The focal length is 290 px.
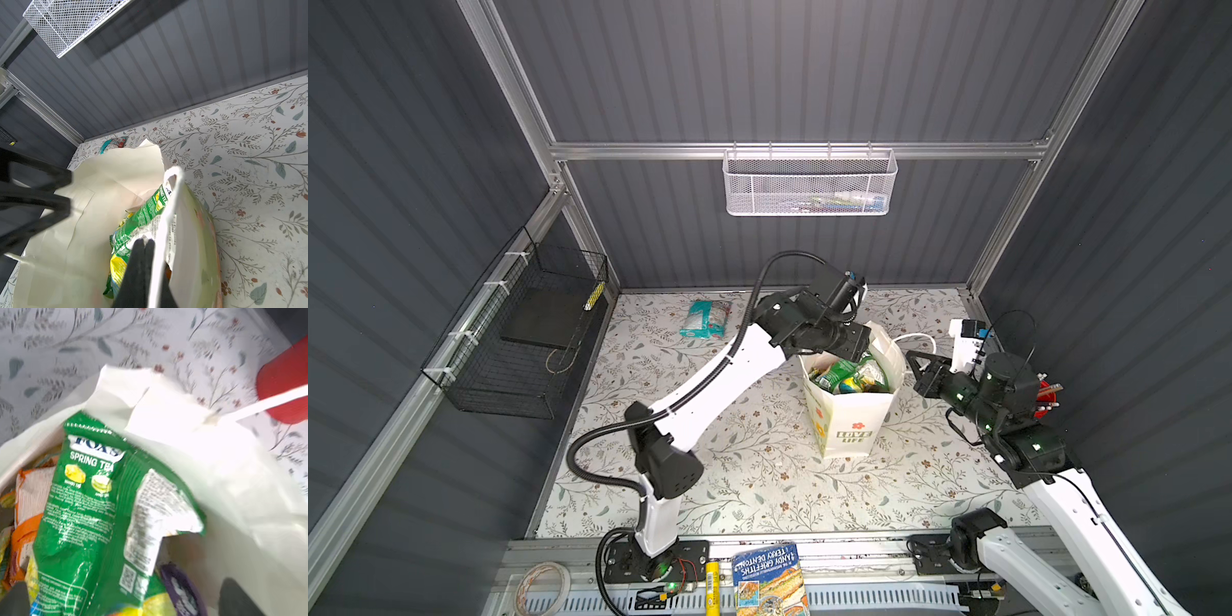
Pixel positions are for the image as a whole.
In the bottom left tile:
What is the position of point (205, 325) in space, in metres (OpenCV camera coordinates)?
(0.084, -0.215, 0.486)

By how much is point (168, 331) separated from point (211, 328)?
8.0 cm

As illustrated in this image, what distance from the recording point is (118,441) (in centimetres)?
21.3

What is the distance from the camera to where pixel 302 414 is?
0.46 m

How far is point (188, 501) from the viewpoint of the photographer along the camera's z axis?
0.20m

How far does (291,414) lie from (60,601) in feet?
1.35

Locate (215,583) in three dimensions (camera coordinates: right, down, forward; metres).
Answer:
(0.047, 0.088, 0.253)

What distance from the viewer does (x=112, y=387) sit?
0.15 metres

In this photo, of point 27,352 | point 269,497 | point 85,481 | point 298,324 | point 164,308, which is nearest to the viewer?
point 269,497

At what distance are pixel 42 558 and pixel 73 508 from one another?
0.125 feet

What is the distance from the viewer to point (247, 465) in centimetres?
18.6

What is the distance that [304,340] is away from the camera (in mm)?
414

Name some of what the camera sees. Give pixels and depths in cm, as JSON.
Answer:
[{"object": "orange-white packet", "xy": [31, 493], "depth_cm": 23.1}]

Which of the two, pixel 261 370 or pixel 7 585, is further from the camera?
pixel 261 370

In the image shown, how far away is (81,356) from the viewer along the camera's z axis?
16.10 inches

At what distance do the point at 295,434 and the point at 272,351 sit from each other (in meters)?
0.14

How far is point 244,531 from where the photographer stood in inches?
8.22

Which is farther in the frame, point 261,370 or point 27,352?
point 261,370
